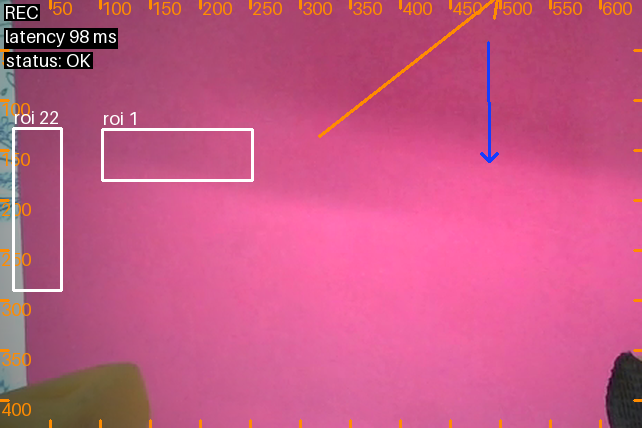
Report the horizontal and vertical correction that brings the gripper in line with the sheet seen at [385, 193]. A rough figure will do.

right 0 cm; up 1 cm

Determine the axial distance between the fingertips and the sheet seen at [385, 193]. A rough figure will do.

5 cm

